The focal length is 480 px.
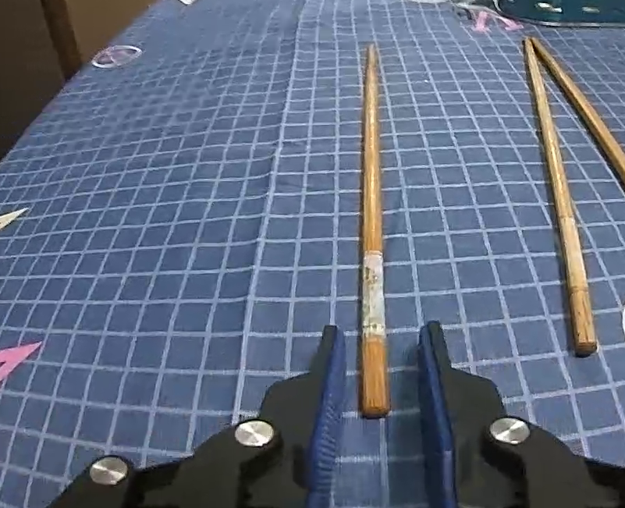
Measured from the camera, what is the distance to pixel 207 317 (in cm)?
14.7

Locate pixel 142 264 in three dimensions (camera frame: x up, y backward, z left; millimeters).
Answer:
(-4, -168, 62)

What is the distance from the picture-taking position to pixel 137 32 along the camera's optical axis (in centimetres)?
38.3

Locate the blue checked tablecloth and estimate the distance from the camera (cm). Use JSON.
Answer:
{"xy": [146, 182], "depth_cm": 20.5}

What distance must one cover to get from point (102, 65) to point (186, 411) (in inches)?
12.15

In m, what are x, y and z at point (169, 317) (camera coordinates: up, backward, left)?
(-0.020, -0.149, 0.046)

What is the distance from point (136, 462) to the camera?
11.5 centimetres

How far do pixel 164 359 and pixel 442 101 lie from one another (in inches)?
6.82

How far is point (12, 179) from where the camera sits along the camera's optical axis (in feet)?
0.759

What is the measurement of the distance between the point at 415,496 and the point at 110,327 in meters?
0.108

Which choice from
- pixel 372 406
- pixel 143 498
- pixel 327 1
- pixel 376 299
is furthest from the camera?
pixel 327 1

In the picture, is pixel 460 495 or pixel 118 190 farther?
pixel 118 190

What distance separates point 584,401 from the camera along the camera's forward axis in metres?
0.108

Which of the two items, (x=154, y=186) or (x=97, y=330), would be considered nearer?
(x=97, y=330)

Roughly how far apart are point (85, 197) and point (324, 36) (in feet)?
0.626

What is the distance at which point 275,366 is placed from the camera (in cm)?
13.2

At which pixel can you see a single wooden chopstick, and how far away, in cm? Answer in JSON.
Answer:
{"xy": [372, 221], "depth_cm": 16.4}

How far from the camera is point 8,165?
0.800 feet

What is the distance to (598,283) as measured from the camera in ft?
0.438
